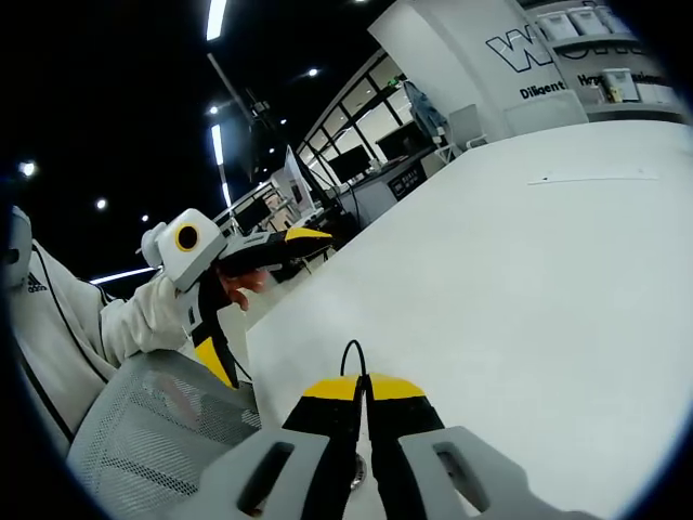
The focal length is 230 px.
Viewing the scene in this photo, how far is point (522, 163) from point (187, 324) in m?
0.704

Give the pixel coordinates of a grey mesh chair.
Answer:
(142, 432)

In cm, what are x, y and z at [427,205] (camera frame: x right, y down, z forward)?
(17.8, -15.5, 54.9)

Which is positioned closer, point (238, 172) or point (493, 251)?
point (493, 251)

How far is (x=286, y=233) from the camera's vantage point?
0.228 meters

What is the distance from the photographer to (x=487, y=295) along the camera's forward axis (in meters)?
0.206

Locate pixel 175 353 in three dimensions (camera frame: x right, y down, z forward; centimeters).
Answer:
(-28.8, 13.9, 26.2)

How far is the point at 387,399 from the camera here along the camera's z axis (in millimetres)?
79

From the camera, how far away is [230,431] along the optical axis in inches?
8.12

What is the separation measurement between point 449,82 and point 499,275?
2.314m

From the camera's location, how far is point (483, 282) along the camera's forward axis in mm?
225

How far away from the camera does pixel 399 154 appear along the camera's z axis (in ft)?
9.396

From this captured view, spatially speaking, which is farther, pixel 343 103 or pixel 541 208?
pixel 343 103

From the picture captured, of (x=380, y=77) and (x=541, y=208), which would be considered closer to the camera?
(x=541, y=208)

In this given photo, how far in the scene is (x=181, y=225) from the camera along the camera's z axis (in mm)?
177

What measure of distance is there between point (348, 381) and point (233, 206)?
510.5 cm

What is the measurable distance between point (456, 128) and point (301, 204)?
1.900 metres

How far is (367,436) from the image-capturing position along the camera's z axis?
0.495 feet
